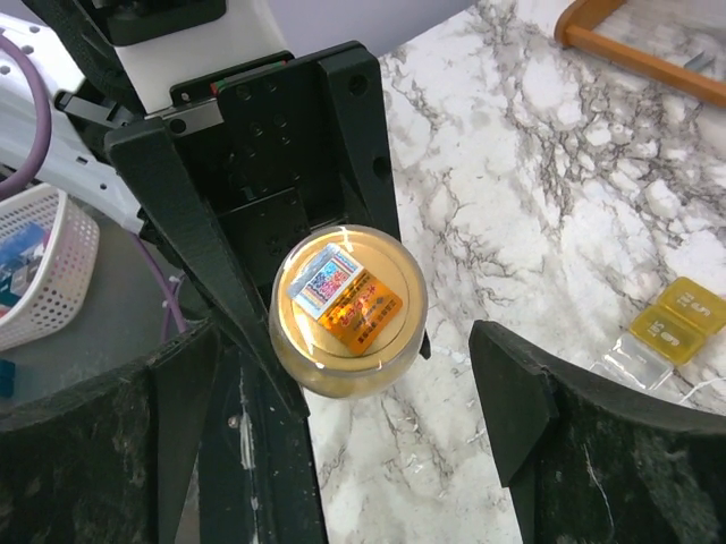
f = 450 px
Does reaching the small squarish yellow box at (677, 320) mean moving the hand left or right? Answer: right
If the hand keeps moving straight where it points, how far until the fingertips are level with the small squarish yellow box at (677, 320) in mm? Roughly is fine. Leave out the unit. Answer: 89
